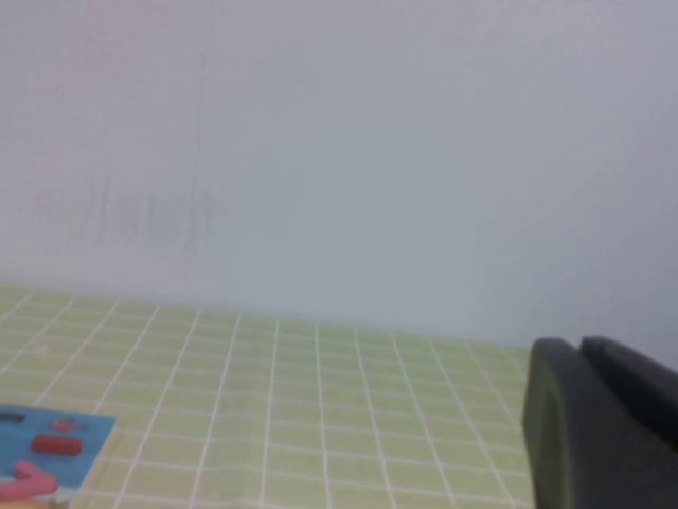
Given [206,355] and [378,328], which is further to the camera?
[378,328]

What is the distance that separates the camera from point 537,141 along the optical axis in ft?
2.369

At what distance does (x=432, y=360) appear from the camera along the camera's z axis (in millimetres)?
723

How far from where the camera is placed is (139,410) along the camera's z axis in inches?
20.79

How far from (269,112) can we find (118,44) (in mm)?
170

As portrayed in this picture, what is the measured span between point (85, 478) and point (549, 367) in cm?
40.6

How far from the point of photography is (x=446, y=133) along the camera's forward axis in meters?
0.713

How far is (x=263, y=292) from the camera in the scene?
75.4 centimetres

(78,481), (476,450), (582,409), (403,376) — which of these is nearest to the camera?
(582,409)

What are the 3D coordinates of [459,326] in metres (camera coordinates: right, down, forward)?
(0.157, 0.079, 0.780)

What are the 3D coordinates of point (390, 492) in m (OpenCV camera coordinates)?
(0.044, 0.171, 0.476)

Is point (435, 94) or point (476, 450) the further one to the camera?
point (435, 94)

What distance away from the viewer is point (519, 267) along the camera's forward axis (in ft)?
2.504

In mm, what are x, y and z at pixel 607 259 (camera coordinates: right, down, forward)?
(329, -3, 767)

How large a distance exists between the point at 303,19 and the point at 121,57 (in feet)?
0.641

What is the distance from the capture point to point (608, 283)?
77.6 centimetres

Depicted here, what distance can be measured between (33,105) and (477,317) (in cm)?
55.5

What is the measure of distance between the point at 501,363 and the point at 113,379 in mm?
427

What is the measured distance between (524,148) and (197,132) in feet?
1.196

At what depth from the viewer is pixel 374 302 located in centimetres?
76.5

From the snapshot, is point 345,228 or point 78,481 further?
point 345,228

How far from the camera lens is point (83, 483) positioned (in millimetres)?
428

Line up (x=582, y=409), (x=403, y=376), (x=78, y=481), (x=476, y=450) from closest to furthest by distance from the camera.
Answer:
(x=582, y=409), (x=78, y=481), (x=476, y=450), (x=403, y=376)
